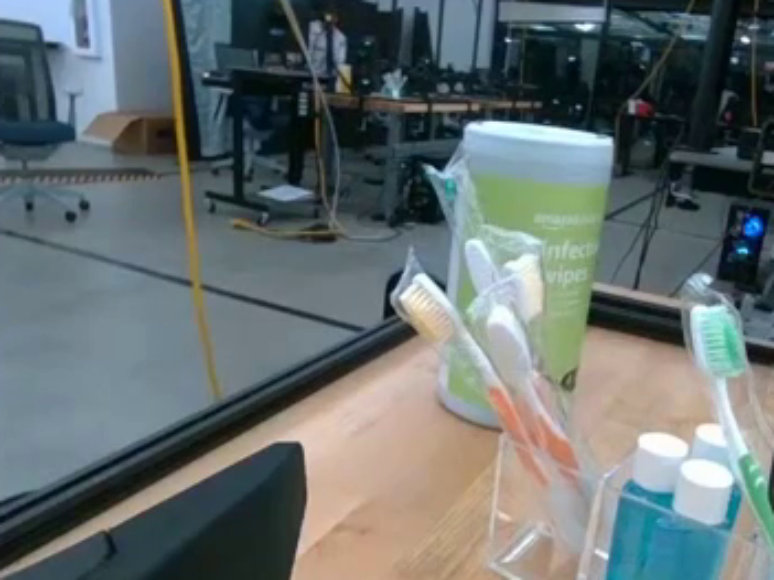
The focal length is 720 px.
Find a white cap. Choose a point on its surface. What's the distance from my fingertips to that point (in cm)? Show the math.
Where the fingertips would meet: pixel (535, 464), depth ≈ 11.0 cm
White cap: pixel (706, 477), depth ≈ 30.4 cm
Forward = object depth - fingertip depth = 30.4 - 11.0 = 19.4 cm
Right of the fingertips ≈ 9.1 cm
Down from the fingertips ≈ 3.9 cm
Distance = sqrt(forward^2 + right^2 + down^2) = sqrt(19.4^2 + 9.1^2 + 3.9^2) = 21.8 cm
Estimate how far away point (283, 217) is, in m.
4.74
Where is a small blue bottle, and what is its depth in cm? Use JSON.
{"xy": [662, 453], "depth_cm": 32.0}
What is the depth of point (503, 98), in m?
5.29
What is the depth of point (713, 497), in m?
0.30
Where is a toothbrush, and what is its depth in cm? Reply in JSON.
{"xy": [715, 334], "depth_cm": 28.6}
